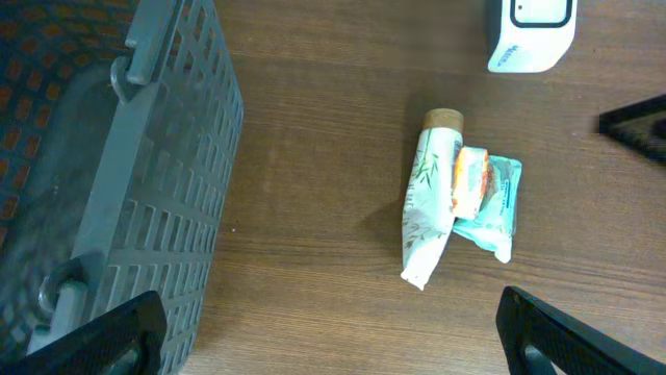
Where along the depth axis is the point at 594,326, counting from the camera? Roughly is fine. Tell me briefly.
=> Estimated at 39 centimeters.
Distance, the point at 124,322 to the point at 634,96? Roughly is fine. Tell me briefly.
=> My estimate is 61 centimeters.
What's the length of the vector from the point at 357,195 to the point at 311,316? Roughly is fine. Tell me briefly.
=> Around 16 centimeters, point to point.
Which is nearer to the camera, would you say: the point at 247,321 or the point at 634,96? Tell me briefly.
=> The point at 247,321, it seems.
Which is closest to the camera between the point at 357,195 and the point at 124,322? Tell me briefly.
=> The closer one is the point at 124,322.
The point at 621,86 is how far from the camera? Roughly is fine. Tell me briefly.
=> It's roughly 46 centimeters from the lens.
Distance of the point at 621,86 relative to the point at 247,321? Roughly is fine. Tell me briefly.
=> Looks like 58 centimeters.
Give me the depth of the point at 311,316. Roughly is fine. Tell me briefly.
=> 40 centimeters from the camera.
